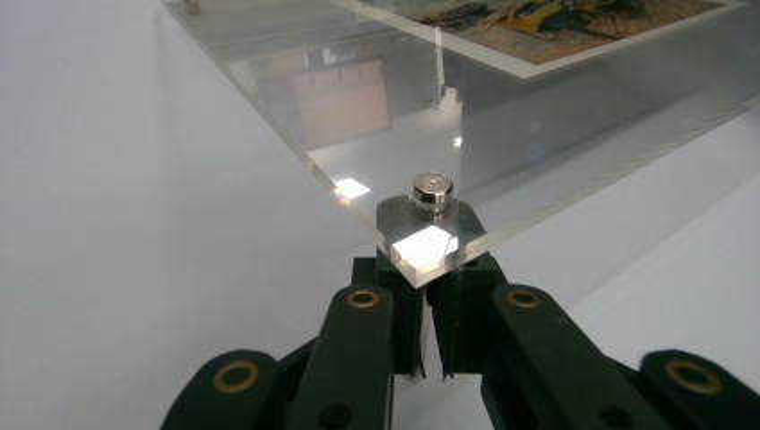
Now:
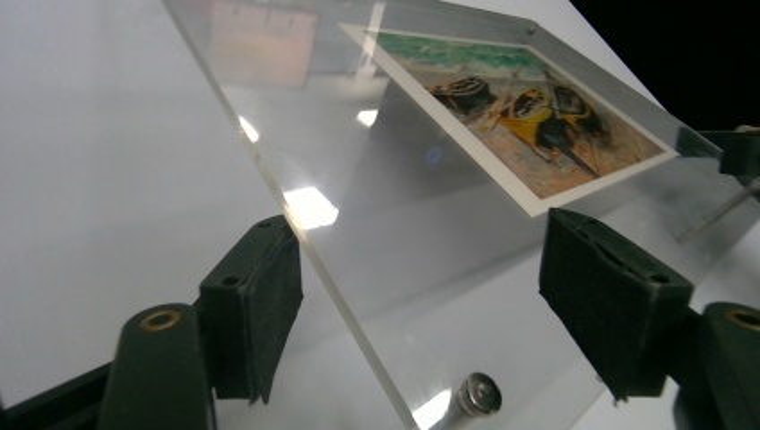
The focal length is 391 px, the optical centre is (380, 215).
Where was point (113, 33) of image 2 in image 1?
[162, 50]
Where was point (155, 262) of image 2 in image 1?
[193, 196]
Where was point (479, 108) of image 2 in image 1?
[472, 21]
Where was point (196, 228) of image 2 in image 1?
[226, 169]
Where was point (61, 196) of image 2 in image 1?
[127, 160]
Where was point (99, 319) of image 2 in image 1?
[153, 237]
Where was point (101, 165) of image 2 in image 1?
[154, 137]
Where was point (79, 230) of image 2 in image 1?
[139, 180]
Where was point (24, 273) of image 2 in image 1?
[103, 210]
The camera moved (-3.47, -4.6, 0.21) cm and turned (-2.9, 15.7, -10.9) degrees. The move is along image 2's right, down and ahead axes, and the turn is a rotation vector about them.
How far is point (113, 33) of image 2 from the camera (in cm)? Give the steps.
Same point in image 1: (162, 50)
Lens distortion: small
Corrected for the turn = (162, 50) rotated by (2.9, -15.7, 10.9) degrees = (33, -74)
Shift in y = -74 - 33 = -107 px
Pixels from centre = -74 - 215 = -289 px
Depth = (focal length * move down - pixels from centre * move ahead) / shift = (391 * (-4.6) - (-289) * 0.21) / (-107) = (-1798.6 - (-60.69)) / (-107) = -1737.91 / (-107) = 16.2 cm
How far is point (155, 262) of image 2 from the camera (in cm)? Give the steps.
Same point in image 1: (193, 196)
Lens distortion: small
Corrected for the turn = (193, 196) rotated by (2.9, -15.7, 10.9) degrees = (47, 116)
Shift in y = 116 - 262 = -146 px
Pixels from centre = 116 - 215 = -99 px
Depth = (focal length * move down - pixels from centre * move ahead) / shift = (391 * (-4.6) - (-99) * 0.21) / (-146) = (-1798.6 - (-20.79)) / (-146) = -1777.81 / (-146) = 12.2 cm
